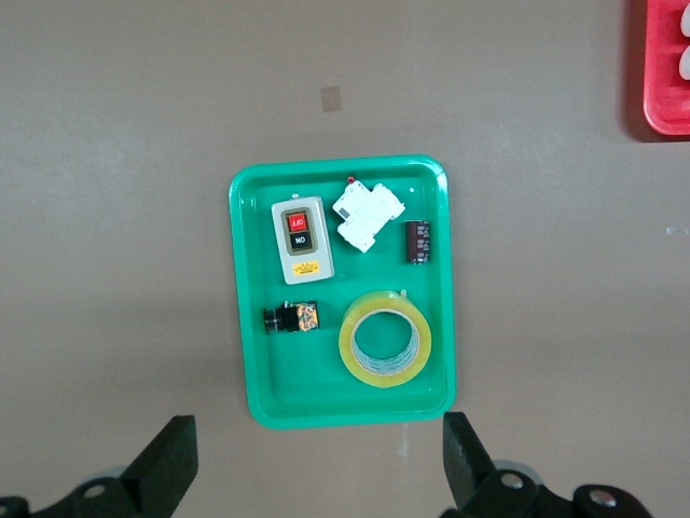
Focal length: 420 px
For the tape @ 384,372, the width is 109 mm.
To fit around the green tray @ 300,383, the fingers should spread 262 mm.
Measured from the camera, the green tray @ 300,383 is 554 mm away.
